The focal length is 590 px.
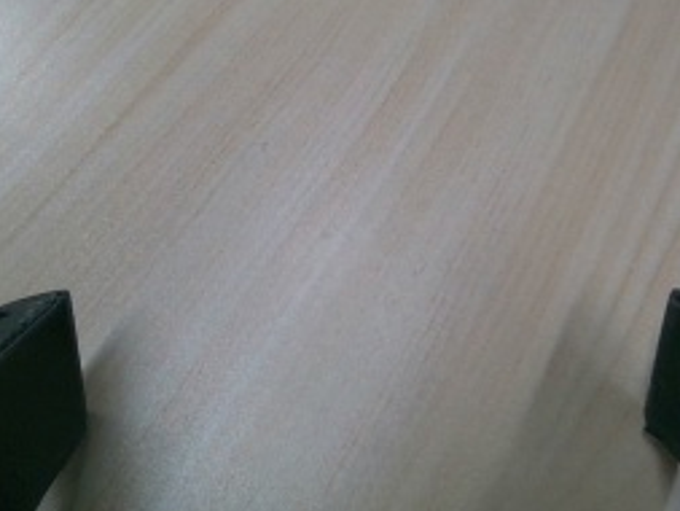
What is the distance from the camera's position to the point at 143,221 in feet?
0.37

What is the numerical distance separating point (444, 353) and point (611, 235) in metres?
0.04

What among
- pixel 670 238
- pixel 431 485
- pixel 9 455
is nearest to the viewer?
pixel 9 455

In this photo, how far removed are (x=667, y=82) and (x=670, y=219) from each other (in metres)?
0.04

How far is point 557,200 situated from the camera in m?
0.12

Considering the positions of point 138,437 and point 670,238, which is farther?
point 670,238

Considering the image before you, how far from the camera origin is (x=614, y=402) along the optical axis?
102mm

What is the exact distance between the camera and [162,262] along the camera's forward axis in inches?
4.32

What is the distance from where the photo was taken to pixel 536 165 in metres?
0.12

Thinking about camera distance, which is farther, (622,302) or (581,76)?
(581,76)

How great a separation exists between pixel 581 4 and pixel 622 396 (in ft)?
0.33

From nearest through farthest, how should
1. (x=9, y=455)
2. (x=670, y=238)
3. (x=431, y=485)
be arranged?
(x=9, y=455) → (x=431, y=485) → (x=670, y=238)

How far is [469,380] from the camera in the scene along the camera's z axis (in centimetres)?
10.2

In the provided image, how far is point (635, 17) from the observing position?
0.15m

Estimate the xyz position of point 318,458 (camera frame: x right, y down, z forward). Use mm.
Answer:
(-4, 33, 94)

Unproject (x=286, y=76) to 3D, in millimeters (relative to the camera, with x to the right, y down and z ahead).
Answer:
(-12, -40, 133)

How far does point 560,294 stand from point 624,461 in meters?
0.03

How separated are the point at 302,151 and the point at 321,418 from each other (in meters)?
0.06

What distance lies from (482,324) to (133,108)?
86 millimetres

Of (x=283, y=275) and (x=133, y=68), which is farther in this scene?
(x=133, y=68)

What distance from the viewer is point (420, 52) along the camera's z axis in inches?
5.46

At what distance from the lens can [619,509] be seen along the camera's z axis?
0.09 meters

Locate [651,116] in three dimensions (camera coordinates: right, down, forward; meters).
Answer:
(0.068, -0.030, 0.133)
